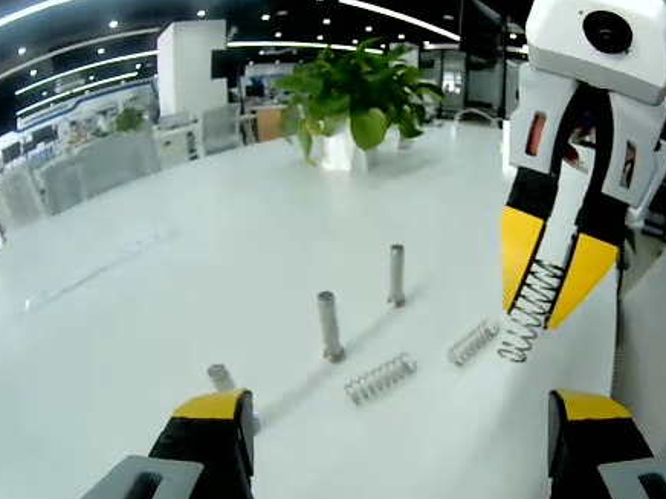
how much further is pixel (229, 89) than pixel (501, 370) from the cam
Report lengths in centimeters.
431.7
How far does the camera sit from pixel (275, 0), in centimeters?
401.7
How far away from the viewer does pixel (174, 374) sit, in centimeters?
22.7
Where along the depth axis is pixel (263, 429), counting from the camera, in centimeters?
18.4
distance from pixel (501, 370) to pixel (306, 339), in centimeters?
15.5
